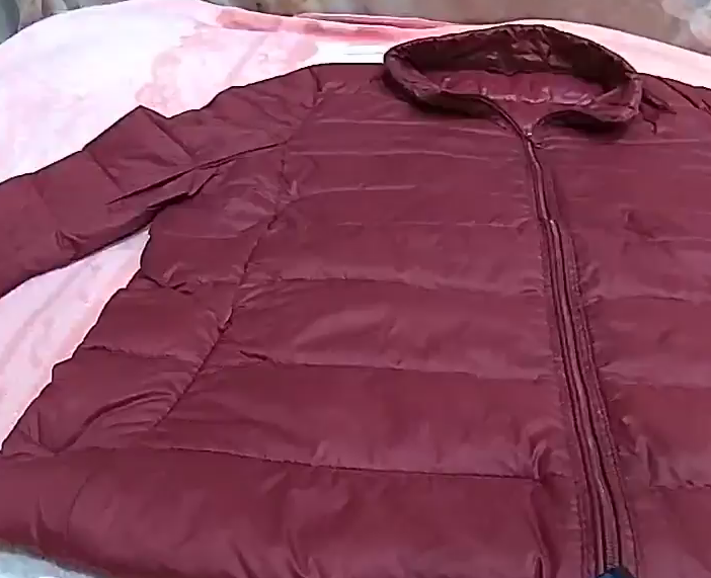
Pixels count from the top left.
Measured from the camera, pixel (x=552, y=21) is 69 cm away.
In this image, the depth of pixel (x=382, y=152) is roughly 48 cm.
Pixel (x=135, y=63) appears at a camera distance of 60 cm.
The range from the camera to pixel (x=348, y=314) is 31 cm.
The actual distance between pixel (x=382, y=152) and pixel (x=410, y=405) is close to 27 cm.
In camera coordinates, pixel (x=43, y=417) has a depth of 26 cm.
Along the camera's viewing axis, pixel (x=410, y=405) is 25 cm out.
